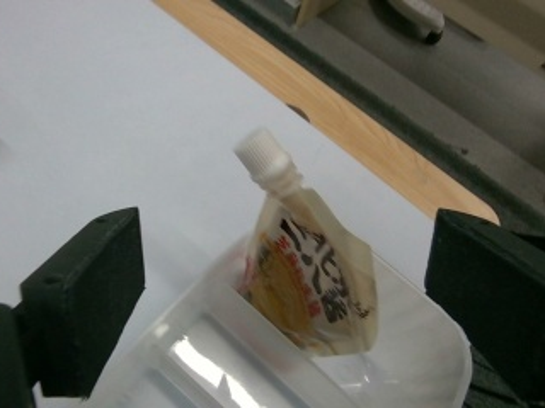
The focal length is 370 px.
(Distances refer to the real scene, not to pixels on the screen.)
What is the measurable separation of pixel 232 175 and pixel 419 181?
0.701 feet

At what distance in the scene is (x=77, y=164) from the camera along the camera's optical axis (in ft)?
0.971

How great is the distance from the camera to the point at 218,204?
12.24 inches

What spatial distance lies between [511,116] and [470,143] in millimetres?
313

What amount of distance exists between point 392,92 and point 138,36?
1.232m

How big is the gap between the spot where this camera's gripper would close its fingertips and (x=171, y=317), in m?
0.133

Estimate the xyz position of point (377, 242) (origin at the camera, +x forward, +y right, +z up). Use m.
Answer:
(0.335, 0.093, -0.034)

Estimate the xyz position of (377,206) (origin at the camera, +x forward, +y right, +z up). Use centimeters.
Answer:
(35.5, 9.8, -0.2)

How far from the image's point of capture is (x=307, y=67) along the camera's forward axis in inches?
54.66

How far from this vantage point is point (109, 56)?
14.26 inches

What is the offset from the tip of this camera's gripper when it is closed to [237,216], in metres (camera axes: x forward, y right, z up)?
(0.198, -0.032, -0.004)

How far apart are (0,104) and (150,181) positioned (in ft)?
0.485

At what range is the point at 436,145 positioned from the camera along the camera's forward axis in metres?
1.350

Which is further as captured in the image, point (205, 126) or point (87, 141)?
point (205, 126)

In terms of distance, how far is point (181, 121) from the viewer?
13.57 inches

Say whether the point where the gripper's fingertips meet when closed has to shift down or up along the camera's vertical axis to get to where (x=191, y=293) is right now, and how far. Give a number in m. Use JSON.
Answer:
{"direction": "down", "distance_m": 0.047}

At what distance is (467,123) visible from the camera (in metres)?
1.454

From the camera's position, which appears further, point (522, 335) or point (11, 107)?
point (11, 107)

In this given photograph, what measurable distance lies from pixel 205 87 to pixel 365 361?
28.9 centimetres

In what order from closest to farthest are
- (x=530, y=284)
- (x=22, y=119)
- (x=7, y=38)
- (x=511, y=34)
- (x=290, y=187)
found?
(x=530, y=284)
(x=290, y=187)
(x=22, y=119)
(x=7, y=38)
(x=511, y=34)

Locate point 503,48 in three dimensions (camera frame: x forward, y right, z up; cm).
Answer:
(115.6, 70.1, 47.5)

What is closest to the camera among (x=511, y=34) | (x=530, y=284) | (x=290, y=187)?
(x=530, y=284)

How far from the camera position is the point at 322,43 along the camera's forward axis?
148.0cm

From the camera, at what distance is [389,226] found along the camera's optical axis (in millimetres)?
347

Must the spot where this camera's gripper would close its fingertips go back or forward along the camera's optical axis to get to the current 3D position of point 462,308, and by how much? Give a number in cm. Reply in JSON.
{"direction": "back", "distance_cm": 2.5}

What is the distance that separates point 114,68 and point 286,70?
7.75 inches
